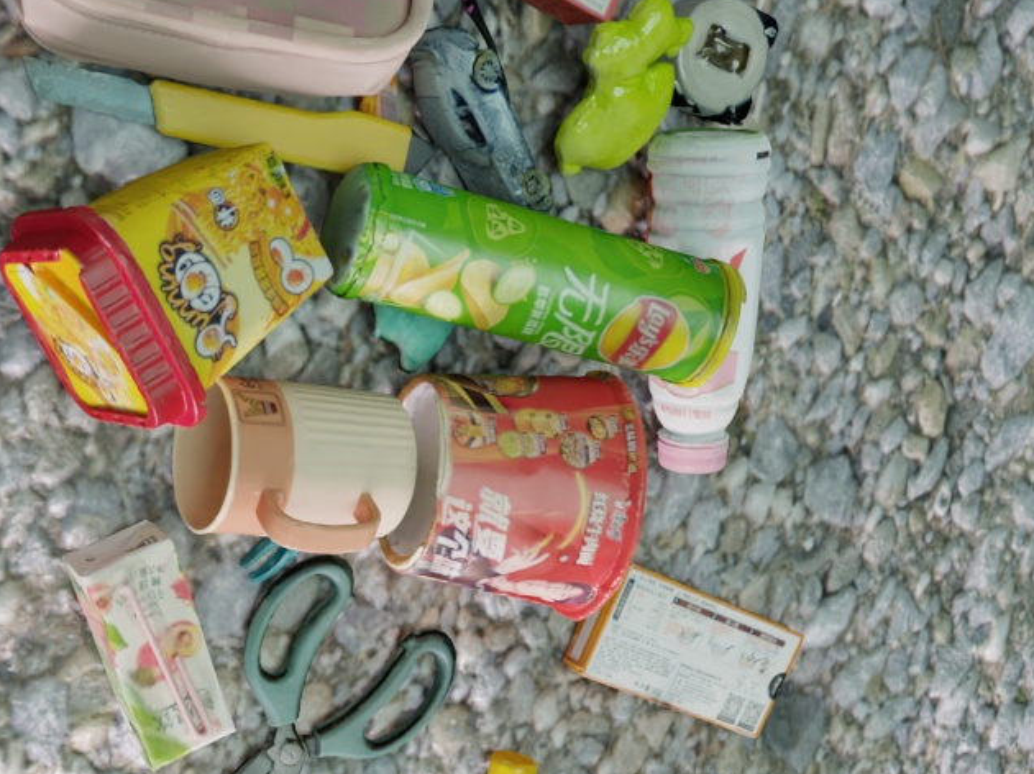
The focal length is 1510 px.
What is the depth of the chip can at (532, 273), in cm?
78.5
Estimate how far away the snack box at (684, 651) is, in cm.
95.0
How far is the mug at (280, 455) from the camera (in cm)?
77.5
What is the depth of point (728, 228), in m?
0.841
